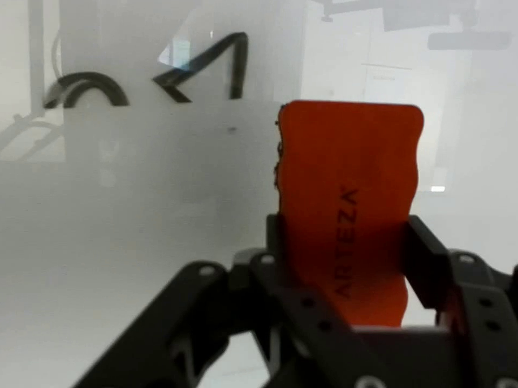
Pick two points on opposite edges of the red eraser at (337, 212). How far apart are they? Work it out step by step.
Real size ≈ 5.0 cm
Edge pixels: (279, 210), (408, 216)
Size in pixels = √((408 − 279)² + (216 − 210)²) = 129 px
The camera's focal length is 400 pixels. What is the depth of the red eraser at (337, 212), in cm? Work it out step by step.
Distance = focal length × real size ÷ size in pixels = 400 × 5.0 ÷ 129 = 15.5 cm
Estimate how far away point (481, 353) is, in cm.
7.7
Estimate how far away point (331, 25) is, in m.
0.226
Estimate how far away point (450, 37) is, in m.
0.253
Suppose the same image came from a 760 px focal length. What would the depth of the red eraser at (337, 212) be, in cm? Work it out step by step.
Distance = focal length × real size ÷ size in pixels = 760 × 5.0 ÷ 129 = 29.5 cm
